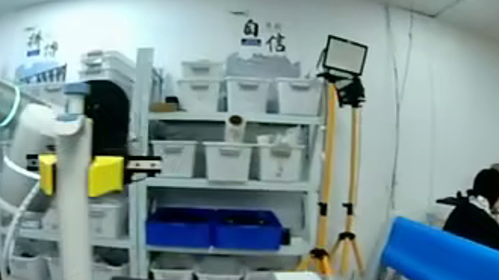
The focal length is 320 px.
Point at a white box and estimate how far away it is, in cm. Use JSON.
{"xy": [227, 159], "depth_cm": 186.6}
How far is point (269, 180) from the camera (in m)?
1.960
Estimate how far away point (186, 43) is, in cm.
241.4
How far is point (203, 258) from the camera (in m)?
2.264
